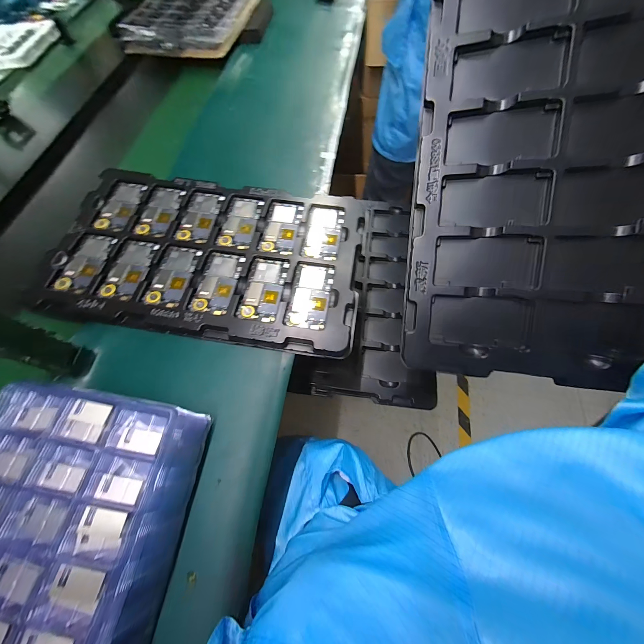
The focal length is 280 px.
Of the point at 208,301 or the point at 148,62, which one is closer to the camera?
the point at 208,301

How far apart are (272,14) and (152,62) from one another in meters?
0.449

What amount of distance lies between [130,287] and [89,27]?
1122 mm

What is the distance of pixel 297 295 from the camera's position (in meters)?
0.494

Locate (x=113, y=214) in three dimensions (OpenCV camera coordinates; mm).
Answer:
(-414, -213, 560)

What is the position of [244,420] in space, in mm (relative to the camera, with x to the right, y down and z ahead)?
(-116, 148, 422)

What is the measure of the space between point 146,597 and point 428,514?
0.315 meters

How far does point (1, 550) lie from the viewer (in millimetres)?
269

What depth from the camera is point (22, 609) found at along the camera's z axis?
247 mm

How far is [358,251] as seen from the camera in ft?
1.757

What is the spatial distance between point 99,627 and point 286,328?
1.180 feet

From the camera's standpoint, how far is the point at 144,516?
0.282 meters

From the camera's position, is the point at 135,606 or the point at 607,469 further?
the point at 135,606

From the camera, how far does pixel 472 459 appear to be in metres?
0.252

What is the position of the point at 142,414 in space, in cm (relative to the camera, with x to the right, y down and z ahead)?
(-20.8, 10.7, 32.5)

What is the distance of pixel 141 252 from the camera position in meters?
0.524

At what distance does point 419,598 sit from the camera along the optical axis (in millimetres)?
176

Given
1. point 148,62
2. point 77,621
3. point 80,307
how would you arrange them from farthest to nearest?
point 148,62 > point 80,307 > point 77,621

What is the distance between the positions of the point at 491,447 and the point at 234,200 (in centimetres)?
59.2

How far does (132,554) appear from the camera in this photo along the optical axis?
0.891 ft

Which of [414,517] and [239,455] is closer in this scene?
[414,517]

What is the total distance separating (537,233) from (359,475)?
17.41 inches

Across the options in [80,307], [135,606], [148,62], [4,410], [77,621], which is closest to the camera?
[77,621]
